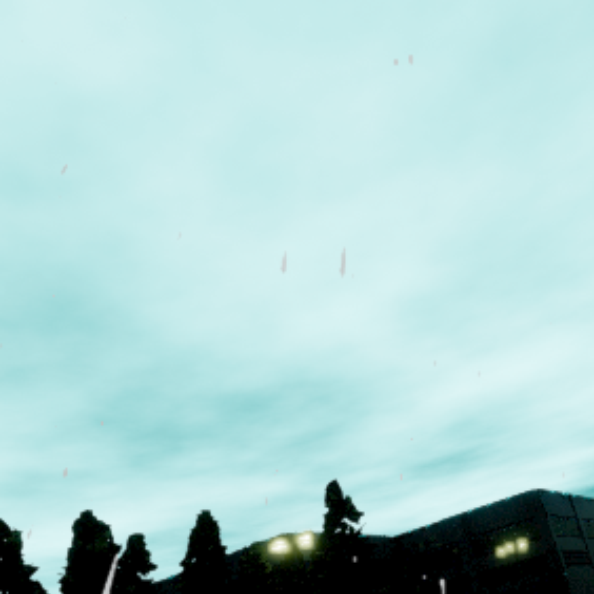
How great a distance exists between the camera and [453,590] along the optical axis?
2328 inches

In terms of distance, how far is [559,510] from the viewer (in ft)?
193

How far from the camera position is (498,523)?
58.4 metres

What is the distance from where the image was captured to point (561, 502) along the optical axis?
198ft

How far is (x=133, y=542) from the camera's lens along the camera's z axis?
2218 inches

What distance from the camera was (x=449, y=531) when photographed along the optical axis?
6131 centimetres
